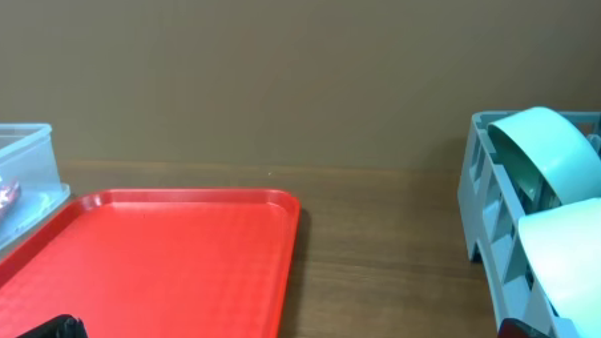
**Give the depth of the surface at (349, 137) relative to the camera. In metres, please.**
About 0.616 m

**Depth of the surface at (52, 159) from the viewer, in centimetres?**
About 56.7 cm

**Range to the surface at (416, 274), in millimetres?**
About 405 mm

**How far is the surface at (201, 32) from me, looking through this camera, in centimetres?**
About 59.4 cm

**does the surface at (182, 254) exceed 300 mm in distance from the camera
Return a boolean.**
True

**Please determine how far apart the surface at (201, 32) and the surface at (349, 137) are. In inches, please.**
About 9.9 in

